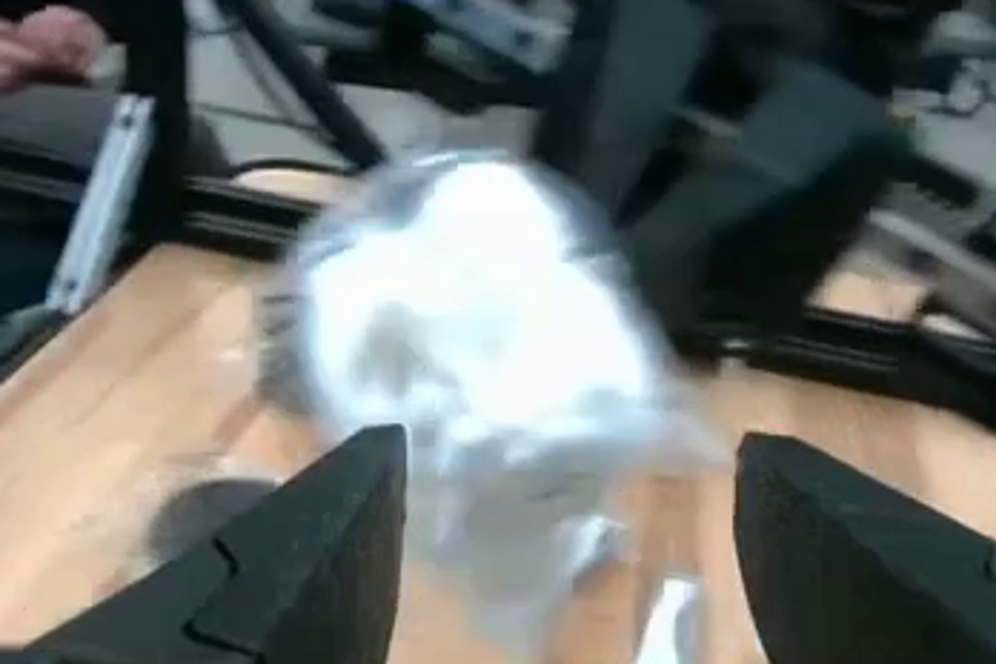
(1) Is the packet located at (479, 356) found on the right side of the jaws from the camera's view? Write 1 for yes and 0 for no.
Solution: 0
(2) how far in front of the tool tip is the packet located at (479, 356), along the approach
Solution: about 1.8 centimeters
